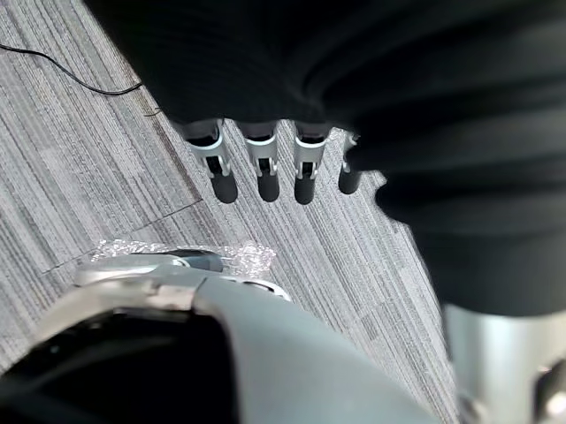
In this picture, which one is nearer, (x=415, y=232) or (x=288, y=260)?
(x=415, y=232)

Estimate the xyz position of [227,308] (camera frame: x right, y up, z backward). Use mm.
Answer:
(-28, -40, -120)

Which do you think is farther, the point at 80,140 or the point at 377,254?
the point at 377,254

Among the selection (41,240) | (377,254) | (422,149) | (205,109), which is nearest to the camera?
(422,149)

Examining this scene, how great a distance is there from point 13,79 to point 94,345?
2.095 ft

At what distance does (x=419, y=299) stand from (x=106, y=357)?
696mm

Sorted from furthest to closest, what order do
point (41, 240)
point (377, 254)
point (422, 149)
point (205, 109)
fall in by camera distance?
point (377, 254), point (41, 240), point (205, 109), point (422, 149)

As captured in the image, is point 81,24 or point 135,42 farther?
point 81,24

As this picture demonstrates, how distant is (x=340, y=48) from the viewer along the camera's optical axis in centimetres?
5.3

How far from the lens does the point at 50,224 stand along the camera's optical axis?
1.624ft

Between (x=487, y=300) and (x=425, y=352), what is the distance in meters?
0.74

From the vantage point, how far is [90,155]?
1.668 feet

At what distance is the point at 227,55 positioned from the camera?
65 millimetres

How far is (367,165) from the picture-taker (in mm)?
70

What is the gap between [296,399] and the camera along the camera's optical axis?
8.9 cm

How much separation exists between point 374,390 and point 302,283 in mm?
503

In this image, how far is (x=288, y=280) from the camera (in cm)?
59.0

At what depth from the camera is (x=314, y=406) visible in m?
0.09

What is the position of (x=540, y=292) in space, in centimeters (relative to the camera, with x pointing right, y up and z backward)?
(6.0, -1.7, -6.4)

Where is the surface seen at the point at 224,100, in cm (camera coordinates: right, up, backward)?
(-2.0, 3.6, -8.0)

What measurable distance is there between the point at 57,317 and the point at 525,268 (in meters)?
0.23

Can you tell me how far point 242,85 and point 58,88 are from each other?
634 mm

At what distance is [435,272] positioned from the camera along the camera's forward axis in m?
0.08
